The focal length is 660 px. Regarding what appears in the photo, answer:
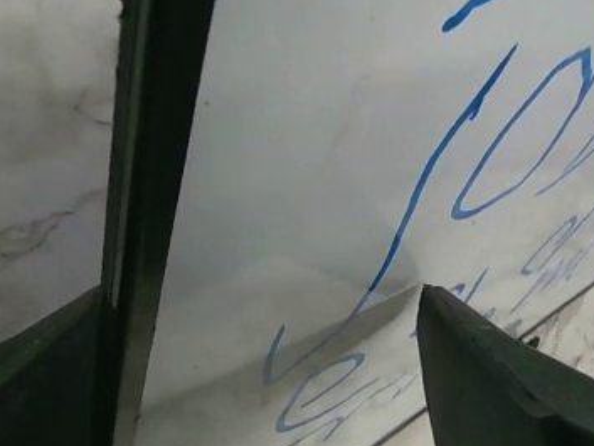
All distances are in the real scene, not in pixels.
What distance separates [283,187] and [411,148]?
28 millimetres

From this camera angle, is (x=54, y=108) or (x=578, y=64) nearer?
(x=578, y=64)

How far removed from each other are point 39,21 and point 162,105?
197mm

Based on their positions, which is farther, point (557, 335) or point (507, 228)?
point (557, 335)

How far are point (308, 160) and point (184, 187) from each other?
0.021 metres

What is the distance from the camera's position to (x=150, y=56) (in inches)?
2.71

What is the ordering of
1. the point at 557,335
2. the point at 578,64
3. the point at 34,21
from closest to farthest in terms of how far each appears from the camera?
1. the point at 578,64
2. the point at 34,21
3. the point at 557,335

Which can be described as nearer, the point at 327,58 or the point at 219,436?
the point at 327,58

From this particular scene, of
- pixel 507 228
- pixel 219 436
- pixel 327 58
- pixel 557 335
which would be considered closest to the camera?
pixel 327 58

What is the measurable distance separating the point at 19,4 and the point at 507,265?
193 mm

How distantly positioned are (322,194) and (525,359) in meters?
0.040

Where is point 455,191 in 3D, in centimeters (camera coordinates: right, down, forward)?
(3.3, -0.7, 13.8)

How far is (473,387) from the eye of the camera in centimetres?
10.5

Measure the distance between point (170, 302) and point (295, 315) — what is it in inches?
1.47

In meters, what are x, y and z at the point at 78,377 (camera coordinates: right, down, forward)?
(-0.038, 0.027, 0.113)

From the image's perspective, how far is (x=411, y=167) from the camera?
0.390 feet

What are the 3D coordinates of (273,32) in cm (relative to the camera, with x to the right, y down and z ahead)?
(-0.3, -2.2, 7.5)

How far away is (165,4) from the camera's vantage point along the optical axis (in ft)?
0.212

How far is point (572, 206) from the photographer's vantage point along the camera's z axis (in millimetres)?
204

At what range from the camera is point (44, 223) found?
0.243 m

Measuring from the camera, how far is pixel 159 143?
0.077m

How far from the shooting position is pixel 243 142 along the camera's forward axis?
8.5cm

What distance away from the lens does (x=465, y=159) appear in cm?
13.0
